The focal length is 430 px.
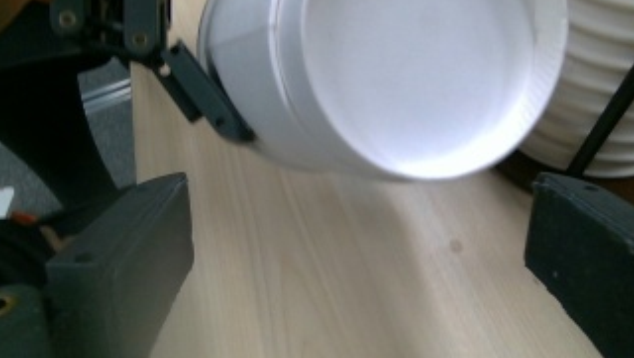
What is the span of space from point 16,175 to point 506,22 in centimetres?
142.9

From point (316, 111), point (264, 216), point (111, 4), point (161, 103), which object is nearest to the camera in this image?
point (316, 111)

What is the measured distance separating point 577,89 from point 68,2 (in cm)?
18.2

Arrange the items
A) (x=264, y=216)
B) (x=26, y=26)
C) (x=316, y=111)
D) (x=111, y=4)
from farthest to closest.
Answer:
(x=26, y=26) → (x=264, y=216) → (x=111, y=4) → (x=316, y=111)

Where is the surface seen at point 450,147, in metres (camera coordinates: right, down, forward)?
(0.029, -0.007, 0.094)

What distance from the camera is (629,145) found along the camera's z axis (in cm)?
17.7

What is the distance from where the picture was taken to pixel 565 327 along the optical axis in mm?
177

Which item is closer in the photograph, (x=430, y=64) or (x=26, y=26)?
(x=430, y=64)

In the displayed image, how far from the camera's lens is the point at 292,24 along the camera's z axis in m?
0.083

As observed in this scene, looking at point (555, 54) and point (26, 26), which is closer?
point (555, 54)

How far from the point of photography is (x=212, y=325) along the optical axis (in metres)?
0.202

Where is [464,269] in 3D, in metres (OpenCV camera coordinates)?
(0.068, 0.042, 0.198)

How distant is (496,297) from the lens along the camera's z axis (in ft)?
0.619

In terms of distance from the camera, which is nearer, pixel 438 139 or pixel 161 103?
pixel 438 139

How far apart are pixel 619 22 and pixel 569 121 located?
49mm

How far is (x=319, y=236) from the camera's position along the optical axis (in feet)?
0.718

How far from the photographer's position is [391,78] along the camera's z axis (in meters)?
0.090

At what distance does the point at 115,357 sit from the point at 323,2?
0.070 m

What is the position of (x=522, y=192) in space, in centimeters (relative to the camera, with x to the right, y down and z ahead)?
(10.3, 0.7, 21.4)

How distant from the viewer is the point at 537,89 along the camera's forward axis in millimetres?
95

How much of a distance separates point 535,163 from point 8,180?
139.7 cm

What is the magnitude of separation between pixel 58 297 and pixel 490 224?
0.189 metres

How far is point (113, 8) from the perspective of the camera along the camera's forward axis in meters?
0.145
